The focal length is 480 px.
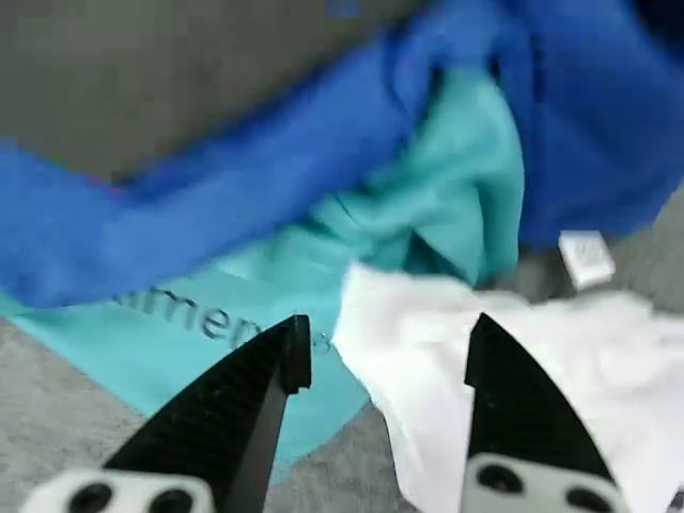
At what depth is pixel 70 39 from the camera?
6.38 inches

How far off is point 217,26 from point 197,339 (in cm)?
11.7

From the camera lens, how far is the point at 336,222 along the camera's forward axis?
150 millimetres

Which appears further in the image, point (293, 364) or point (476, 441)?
point (293, 364)

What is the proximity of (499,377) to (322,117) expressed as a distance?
81 millimetres

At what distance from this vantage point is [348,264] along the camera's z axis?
0.520 ft

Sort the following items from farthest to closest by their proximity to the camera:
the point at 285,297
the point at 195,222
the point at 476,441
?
the point at 285,297 → the point at 195,222 → the point at 476,441

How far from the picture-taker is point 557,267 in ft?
0.669

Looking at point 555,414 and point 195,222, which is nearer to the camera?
point 555,414

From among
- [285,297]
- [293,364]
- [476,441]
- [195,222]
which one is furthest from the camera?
[285,297]

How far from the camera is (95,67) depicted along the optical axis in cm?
16.6

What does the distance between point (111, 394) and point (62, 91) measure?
0.124 metres

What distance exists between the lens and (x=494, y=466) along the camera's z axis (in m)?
0.076

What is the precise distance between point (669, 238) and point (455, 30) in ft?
0.471

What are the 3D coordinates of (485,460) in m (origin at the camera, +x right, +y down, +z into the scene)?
(0.025, 0.033, 0.077)

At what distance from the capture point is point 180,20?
6.32 inches

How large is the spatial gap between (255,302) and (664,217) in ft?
0.563

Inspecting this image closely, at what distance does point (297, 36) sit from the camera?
6.43 inches

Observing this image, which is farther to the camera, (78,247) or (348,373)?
(348,373)

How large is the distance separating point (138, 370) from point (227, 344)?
0.037 m

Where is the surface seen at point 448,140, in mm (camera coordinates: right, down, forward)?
(33, -30, 135)

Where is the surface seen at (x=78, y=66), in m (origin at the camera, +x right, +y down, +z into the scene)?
(-0.085, -0.062, 0.165)

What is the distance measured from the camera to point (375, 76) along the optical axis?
133 mm
